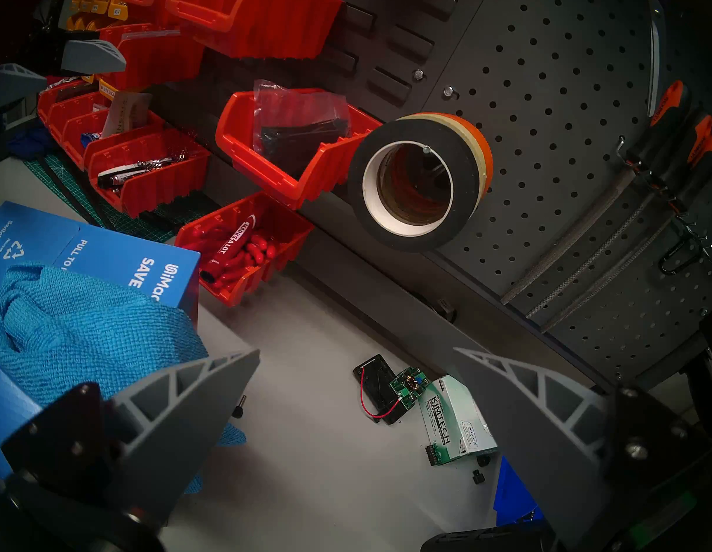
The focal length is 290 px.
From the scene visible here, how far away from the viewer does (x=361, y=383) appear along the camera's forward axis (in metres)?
0.44

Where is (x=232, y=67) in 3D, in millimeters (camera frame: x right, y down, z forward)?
(-183, -308, 375)

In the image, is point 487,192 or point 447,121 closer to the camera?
point 447,121

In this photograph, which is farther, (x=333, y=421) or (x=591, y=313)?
(x=333, y=421)

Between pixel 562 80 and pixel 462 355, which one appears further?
pixel 562 80

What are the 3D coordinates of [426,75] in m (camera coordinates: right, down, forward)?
(0.076, -0.218, 0.286)

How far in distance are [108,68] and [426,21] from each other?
0.30 m

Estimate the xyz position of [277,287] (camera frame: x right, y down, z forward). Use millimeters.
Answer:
(-144, 22, 517)

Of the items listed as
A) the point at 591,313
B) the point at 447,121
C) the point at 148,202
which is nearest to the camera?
the point at 447,121

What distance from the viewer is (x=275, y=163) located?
27.5 centimetres

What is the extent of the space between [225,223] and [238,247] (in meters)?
0.05

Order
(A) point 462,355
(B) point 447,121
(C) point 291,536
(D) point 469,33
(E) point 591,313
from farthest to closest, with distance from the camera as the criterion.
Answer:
(E) point 591,313 → (C) point 291,536 → (D) point 469,33 → (B) point 447,121 → (A) point 462,355

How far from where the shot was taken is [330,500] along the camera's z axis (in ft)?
1.07

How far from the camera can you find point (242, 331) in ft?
1.42

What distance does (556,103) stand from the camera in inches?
9.59

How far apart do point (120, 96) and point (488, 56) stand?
51.9cm

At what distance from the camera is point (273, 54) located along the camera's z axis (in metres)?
0.26

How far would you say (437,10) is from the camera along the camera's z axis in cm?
24.6

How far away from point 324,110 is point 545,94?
22.9cm

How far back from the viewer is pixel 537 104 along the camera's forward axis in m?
0.25

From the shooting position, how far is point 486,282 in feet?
1.21

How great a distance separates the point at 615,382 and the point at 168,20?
73.1cm

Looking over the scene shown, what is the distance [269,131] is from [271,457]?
0.37 metres
